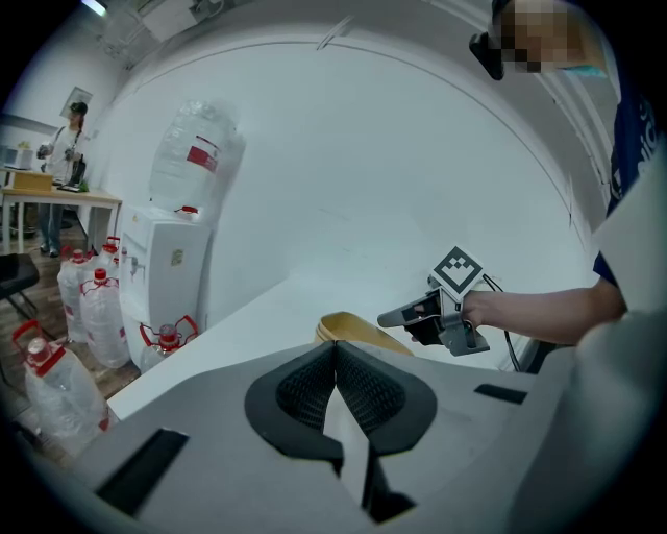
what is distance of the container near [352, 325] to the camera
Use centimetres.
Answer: 30.6 cm from the camera.
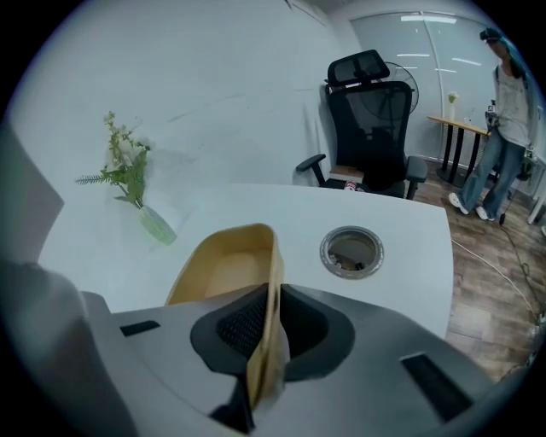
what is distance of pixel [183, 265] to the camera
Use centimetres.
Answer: 22.6 cm from the camera.
